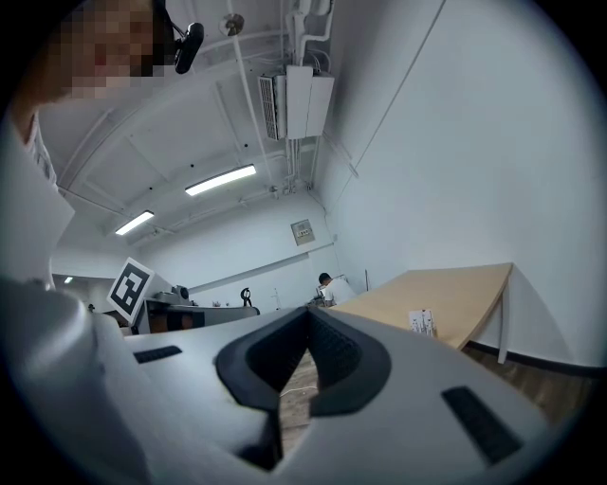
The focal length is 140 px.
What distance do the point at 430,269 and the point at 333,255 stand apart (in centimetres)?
223.7

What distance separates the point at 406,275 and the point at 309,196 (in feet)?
8.854

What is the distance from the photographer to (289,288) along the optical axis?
3.088 meters

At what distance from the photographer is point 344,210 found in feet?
7.471

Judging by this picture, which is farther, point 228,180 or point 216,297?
point 216,297

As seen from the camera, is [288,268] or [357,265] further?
[288,268]

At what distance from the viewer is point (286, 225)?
320.2 centimetres

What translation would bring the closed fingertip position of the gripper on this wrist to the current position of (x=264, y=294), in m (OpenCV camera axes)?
(-0.930, 1.117, 2.938)

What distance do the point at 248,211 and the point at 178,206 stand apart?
5.381 feet

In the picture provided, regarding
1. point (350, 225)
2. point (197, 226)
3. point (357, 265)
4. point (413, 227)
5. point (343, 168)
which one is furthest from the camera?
point (197, 226)

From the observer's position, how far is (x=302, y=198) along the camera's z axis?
329.6cm

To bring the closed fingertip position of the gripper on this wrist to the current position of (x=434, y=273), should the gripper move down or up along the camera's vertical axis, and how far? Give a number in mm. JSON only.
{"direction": "down", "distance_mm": 190}

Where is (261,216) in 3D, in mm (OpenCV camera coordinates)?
(-1030, -594, 3202)

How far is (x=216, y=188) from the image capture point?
2589 millimetres

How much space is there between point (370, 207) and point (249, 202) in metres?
2.715

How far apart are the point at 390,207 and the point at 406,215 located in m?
0.209

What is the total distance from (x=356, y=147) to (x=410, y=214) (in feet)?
3.237

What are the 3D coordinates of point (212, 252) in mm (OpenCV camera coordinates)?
(-2205, 246, 3053)

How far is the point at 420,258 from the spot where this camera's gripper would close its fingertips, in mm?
1433

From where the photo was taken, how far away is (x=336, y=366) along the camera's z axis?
0.070m

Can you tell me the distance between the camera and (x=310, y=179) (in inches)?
118.97

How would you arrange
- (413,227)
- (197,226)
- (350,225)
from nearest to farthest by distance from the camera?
(413,227)
(350,225)
(197,226)

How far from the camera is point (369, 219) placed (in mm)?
1712

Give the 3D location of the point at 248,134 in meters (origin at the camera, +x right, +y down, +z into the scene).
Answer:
(-0.898, -1.666, 1.832)

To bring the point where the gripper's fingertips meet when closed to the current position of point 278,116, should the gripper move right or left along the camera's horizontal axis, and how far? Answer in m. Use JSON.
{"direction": "left", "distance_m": 0.306}

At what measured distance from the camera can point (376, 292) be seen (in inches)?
42.47

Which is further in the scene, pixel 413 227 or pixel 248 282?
pixel 248 282
